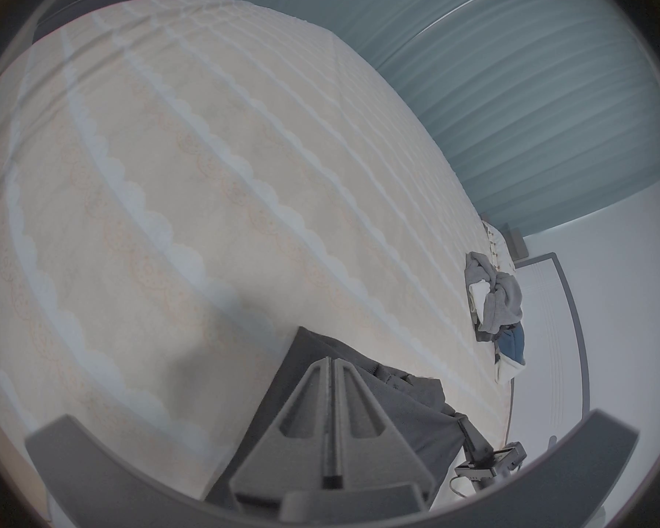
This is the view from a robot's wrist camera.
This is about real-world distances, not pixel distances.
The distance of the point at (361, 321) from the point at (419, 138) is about 75.3 cm.
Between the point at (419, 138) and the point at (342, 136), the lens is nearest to the point at (342, 136).
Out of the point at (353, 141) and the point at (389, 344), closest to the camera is the point at (389, 344).
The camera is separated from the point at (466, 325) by 33.7 cm.
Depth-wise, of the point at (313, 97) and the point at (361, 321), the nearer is the point at (361, 321).
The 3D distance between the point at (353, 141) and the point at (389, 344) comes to 27.1 cm.
